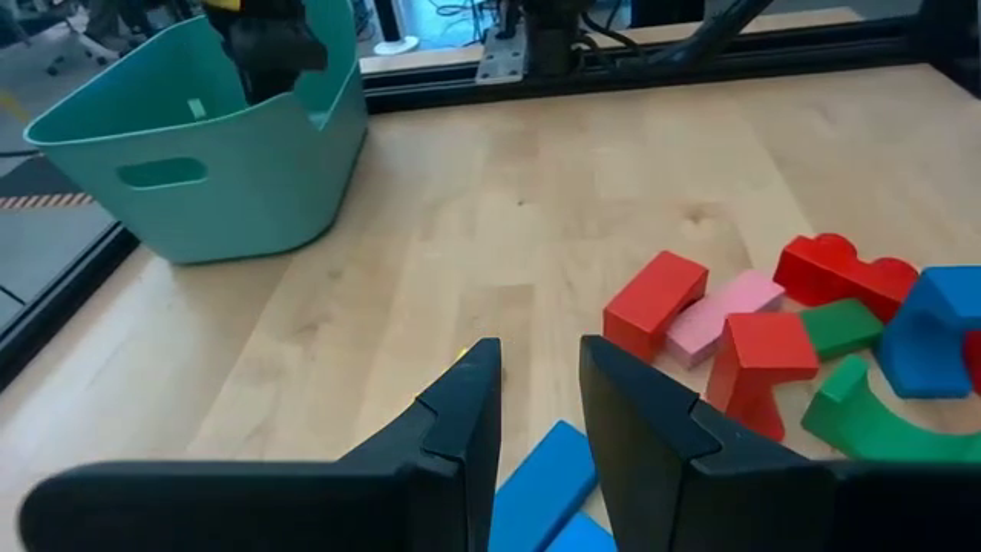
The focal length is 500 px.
If a hook dragged the teal bin near (219, 175) horizontally until it lined up with the picture's centre, would it move left or right? -> right
Measuring sideways from the pink block near (751, 293), which edge of the frame, left or right, could a ruler reach in the shortest distance? -> right
Would cropping away the left half of this picture keep the pink block near (751, 293) in view? -> yes
From the viewpoint of someone looking out from the camera, is the teal bin near (219, 175) on their left or right? -> left
